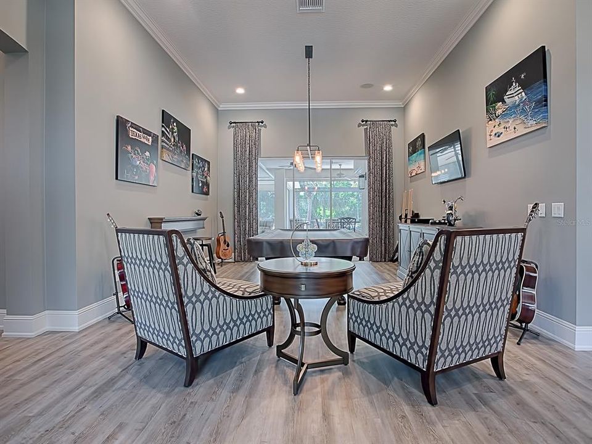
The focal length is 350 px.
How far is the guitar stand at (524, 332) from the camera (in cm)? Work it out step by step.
Endpoints: (509, 321), (521, 344)
Actual size ≈ 21.4 cm
Apparent size = √((521 - 509)² + (344 - 321)²) = 26 px
Depth = focal length × actual size / apparent size = 350 × 21.4 / 26 = 288.1 cm
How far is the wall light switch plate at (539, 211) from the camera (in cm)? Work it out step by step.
Endpoints: (527, 210), (545, 210)
Actual size ≈ 15.1 cm
Apparent size = 545 - 527 = 18 px
Depth = focal length × actual size / apparent size = 350 × 15.1 / 18 = 293.6 cm
